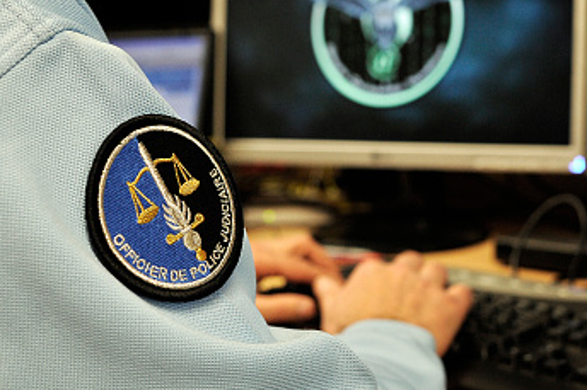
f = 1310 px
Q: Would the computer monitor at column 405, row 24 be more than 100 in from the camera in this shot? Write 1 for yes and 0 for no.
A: 0
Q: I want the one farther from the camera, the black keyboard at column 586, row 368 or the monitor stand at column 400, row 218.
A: The monitor stand lies farther out.
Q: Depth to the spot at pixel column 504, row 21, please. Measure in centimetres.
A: I'd say 149.5 cm.
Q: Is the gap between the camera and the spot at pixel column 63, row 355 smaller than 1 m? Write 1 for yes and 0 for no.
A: 1
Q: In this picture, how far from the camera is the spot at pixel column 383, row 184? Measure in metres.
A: That's 1.756 m.
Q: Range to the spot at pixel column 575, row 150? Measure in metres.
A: Around 1.463 m.
